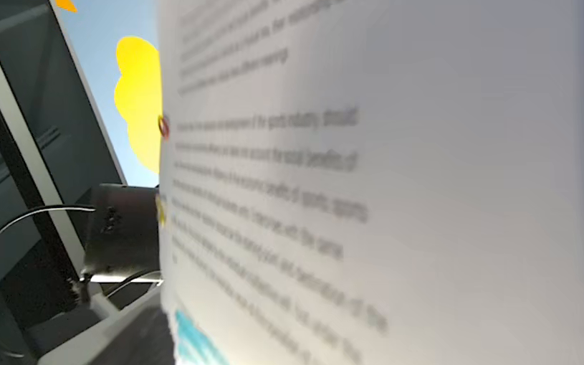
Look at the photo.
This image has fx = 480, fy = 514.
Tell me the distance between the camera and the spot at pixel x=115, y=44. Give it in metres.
~0.855 metres
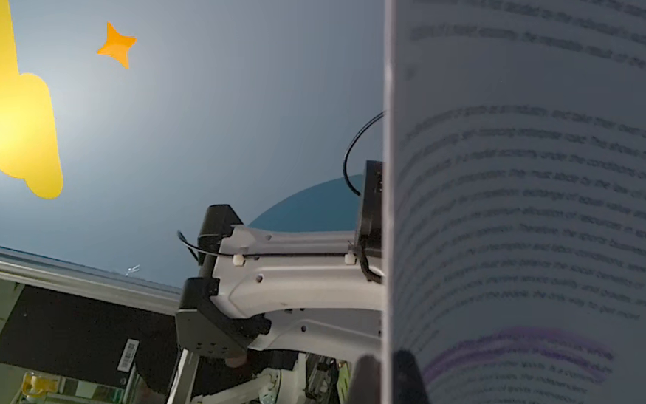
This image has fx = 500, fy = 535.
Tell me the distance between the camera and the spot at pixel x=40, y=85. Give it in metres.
~0.779 metres
